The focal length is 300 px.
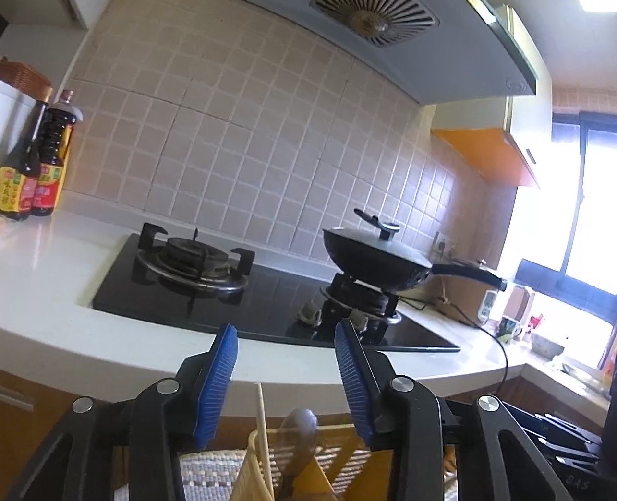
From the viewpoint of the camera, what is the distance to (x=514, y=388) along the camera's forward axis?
72.6 centimetres

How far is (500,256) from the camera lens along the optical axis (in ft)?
3.998

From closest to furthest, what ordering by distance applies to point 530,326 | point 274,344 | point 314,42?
1. point 274,344
2. point 314,42
3. point 530,326

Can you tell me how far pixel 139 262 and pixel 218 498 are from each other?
1.275 feet

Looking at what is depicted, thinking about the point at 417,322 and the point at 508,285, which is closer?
the point at 417,322

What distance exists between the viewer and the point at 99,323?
0.237 meters

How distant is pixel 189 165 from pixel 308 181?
36.1 centimetres

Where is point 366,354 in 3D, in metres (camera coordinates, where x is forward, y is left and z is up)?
(0.096, -0.020, -0.036)

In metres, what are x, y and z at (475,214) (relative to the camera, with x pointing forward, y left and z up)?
(1.334, -0.855, 0.188)

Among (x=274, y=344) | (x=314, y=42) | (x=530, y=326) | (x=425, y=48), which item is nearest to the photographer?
(x=274, y=344)

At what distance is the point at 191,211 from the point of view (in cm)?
76.4

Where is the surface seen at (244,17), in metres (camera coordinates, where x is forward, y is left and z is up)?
(0.670, 0.178, 0.706)

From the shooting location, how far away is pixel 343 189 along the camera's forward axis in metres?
0.961

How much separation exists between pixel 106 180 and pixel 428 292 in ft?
4.114

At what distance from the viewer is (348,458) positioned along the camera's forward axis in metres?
0.199

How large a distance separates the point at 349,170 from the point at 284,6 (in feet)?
1.937

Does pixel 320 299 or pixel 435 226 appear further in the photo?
pixel 435 226

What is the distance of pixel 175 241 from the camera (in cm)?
52.0

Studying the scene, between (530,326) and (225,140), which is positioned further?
(530,326)

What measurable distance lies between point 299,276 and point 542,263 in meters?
1.365

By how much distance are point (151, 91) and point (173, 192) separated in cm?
29.4

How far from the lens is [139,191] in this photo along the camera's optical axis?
2.241 feet

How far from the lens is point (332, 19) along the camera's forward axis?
0.712m
